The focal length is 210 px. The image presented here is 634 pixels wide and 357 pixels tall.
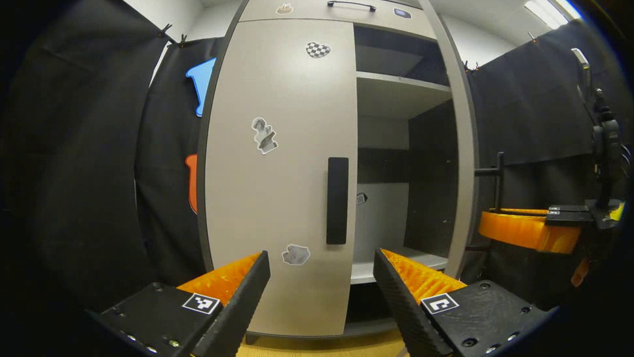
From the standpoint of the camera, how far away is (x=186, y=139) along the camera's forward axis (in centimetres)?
64.2

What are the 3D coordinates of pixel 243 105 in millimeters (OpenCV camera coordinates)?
(-117, -128, 298)

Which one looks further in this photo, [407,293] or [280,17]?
[280,17]

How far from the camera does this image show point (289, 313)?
32.7 centimetres

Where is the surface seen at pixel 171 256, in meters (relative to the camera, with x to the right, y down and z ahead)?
(-0.537, 0.337, 0.584)

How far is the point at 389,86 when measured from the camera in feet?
1.150

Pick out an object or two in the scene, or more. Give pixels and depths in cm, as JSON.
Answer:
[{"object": "shoe cabinet", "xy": [329, 6], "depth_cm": 30.7}, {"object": "shelves", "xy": [401, 81], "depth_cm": 33.0}, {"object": "black vertical handle", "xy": [337, 200], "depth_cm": 28.7}]

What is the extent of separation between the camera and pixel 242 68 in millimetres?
295

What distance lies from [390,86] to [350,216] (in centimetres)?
28.5

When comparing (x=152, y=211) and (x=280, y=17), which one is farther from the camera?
(x=152, y=211)

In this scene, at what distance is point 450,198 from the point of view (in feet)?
1.322

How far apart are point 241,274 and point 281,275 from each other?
0.238 m

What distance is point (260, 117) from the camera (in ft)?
0.992

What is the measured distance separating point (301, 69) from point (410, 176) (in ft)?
1.583

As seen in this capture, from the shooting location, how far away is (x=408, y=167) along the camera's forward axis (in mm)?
617

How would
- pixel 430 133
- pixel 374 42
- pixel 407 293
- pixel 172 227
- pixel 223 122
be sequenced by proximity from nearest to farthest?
pixel 407 293 → pixel 223 122 → pixel 374 42 → pixel 430 133 → pixel 172 227

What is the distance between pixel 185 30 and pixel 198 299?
1570mm

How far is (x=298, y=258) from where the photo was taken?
1.047 feet
